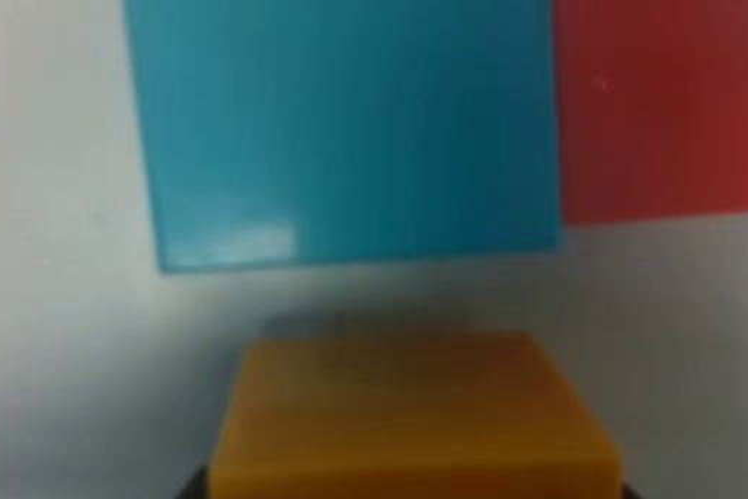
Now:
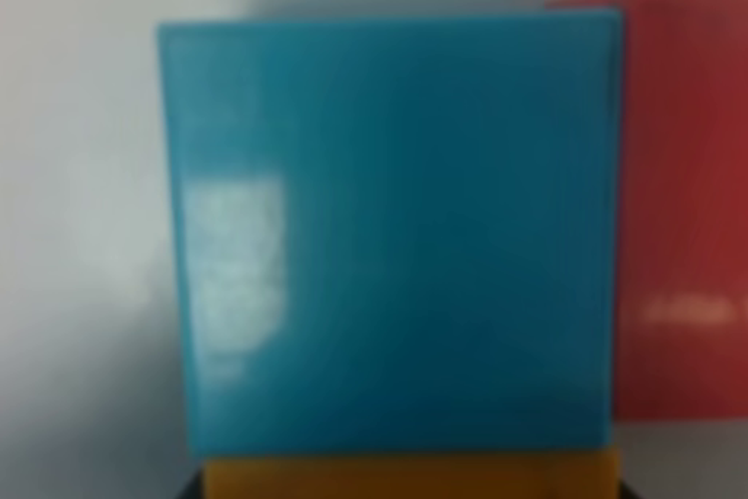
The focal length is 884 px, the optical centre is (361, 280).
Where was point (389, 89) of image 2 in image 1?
out of view
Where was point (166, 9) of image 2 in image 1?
out of view
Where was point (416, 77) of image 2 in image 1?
out of view
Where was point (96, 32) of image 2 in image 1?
out of view
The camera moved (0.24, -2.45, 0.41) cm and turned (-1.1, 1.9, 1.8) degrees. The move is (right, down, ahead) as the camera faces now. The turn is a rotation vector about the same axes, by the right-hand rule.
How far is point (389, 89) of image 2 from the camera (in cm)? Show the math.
In image 1: out of view, so can't triangulate
Depth by eye ≈ 7.7 cm
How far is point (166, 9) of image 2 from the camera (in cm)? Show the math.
In image 1: out of view, so can't triangulate
Depth by eye ≈ 11.5 cm
